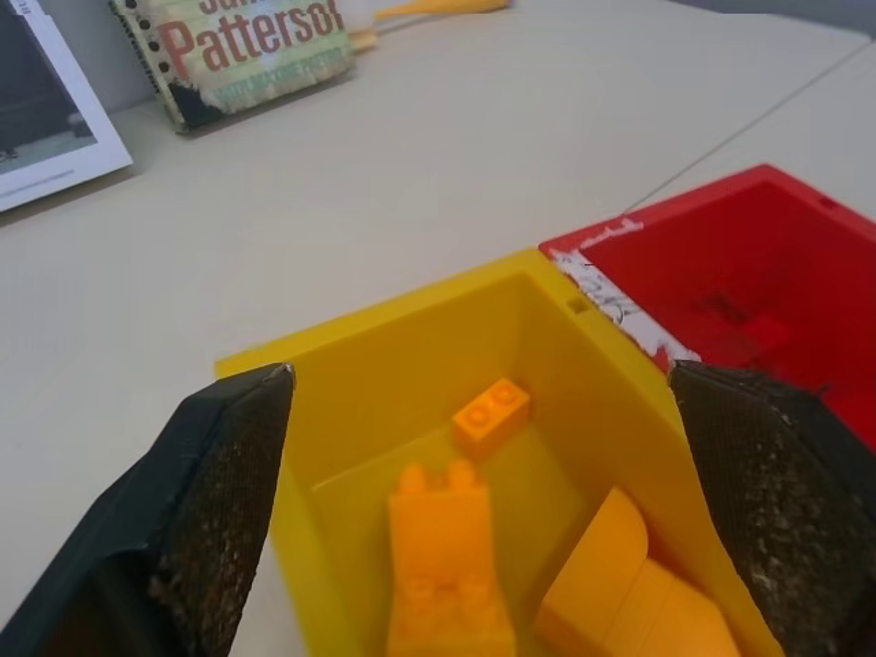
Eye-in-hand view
- which of the open yellow plastic bin located at <576, 357> and the small orange-yellow block located at <493, 412> does the camera see from farther away
Tell me briefly.
- The more distant is the small orange-yellow block.
- How wide is the small orange-yellow block located at <493, 412>, for grasping purposes? Tell me briefly.
- My estimate is 20 mm.
- What's the span of the small orange-yellow block located at <493, 412> along its longest direction? Tell me briefly.
- I make the small orange-yellow block located at <493, 412> about 33 mm.
